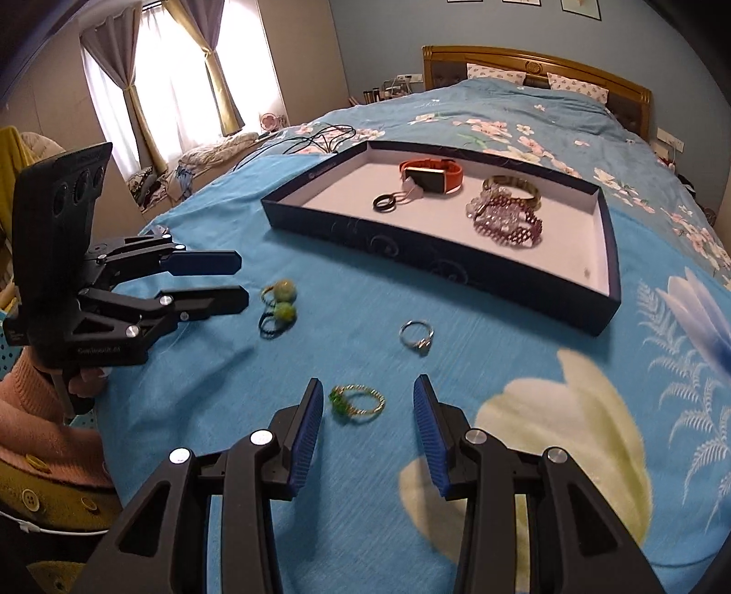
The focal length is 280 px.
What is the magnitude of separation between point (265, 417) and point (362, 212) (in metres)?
0.197

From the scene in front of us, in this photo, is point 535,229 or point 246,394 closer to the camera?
point 246,394

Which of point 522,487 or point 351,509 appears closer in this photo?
point 522,487

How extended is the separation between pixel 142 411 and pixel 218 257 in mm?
127

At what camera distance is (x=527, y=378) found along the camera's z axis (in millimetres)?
126

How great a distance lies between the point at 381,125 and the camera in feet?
2.848

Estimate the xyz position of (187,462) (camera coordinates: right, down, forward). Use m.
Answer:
(-0.051, 0.042, 0.060)

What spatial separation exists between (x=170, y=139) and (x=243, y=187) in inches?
88.10

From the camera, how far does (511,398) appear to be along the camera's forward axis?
0.121 metres

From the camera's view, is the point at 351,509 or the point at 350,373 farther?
the point at 350,373

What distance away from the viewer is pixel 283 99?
1.817 m

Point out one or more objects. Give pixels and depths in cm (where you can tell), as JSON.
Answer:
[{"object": "gold ring", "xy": [358, 403]}, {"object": "tray", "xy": [438, 267], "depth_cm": 17.5}, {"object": "blanket", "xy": [319, 357], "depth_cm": 15.6}]

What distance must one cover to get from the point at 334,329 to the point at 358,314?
18 millimetres

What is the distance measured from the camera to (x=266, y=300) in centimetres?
19.4

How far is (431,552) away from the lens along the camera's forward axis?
0.083m

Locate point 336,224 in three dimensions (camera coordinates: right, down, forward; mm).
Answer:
(-23, -69, 203)

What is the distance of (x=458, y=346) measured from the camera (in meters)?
0.146

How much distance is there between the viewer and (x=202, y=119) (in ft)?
5.458
